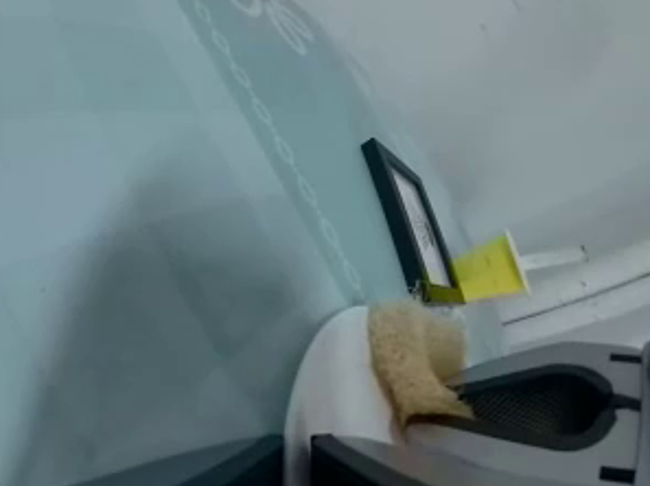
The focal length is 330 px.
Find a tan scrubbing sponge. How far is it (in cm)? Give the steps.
Position in the image: (416, 349)
Edge pixels: (411, 301), (426, 414)
Span in the image = √((426 − 411)² + (414 − 301)²) = 114 px
Actual span ≈ 5.7 cm
Distance from the camera = focal length × actual span ÷ span in the image = 330 × 5.7 ÷ 114 = 16.5 cm
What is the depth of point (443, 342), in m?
0.17
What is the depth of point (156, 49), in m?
0.13
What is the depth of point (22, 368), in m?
0.06
